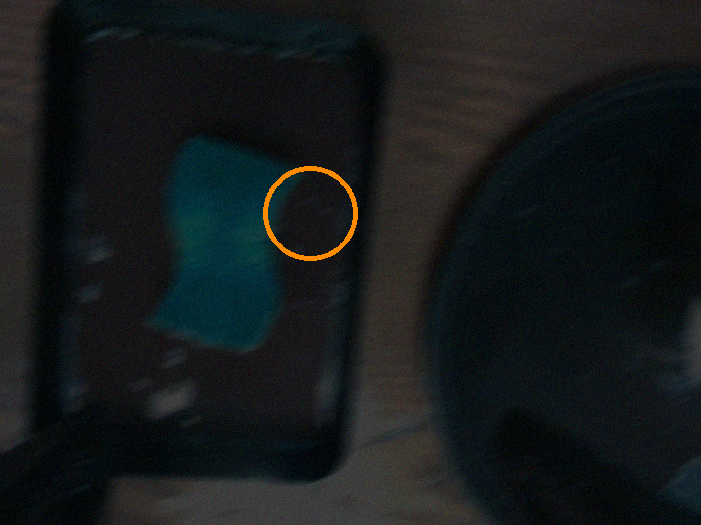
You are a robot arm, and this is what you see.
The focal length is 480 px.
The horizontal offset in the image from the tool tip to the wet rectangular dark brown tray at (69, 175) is 14 cm to the left.
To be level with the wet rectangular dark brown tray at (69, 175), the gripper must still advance 21 cm.
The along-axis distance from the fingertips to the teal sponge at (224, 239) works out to 19 cm.
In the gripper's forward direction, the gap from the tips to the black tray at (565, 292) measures 22 cm.
